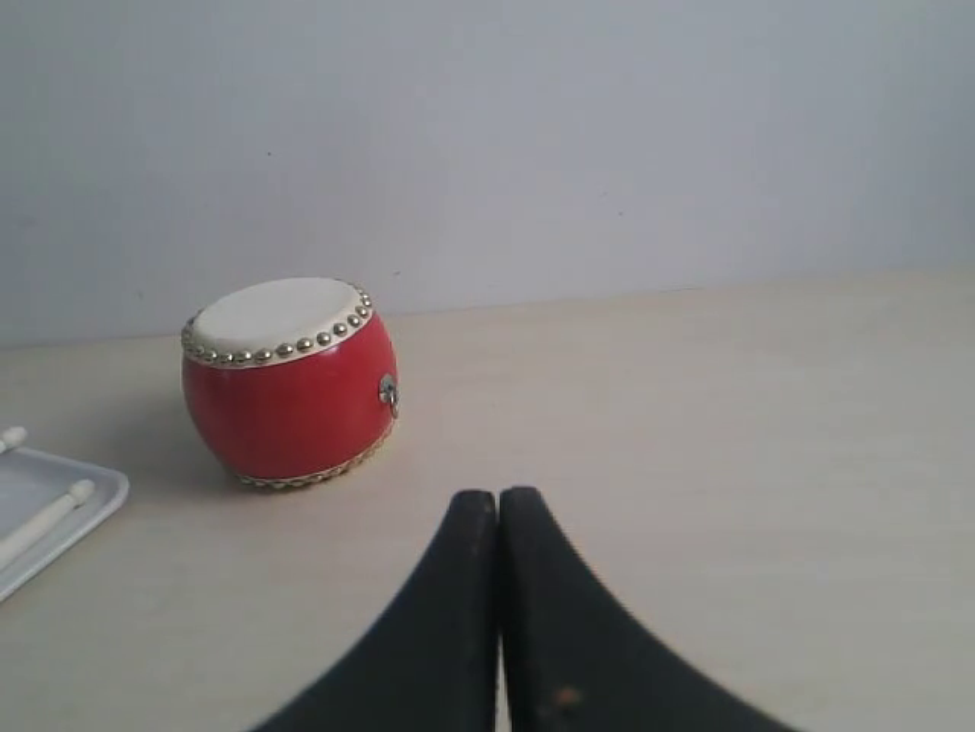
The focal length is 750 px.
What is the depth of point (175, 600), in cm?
41.5
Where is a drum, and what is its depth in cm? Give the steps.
Location: (291, 383)
Opposite edges: (189, 410), (394, 354)
Span in pixels = √((394 − 189)² + (410 − 354)²) = 213 px
True span ≈ 13.4 cm
Depth = focal length × true span ÷ span in pixels = 750 × 13.4 ÷ 213 = 47.2 cm
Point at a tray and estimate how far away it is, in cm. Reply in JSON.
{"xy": [111, 494], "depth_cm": 50.2}
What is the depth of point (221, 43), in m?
0.627
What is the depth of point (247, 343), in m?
0.456
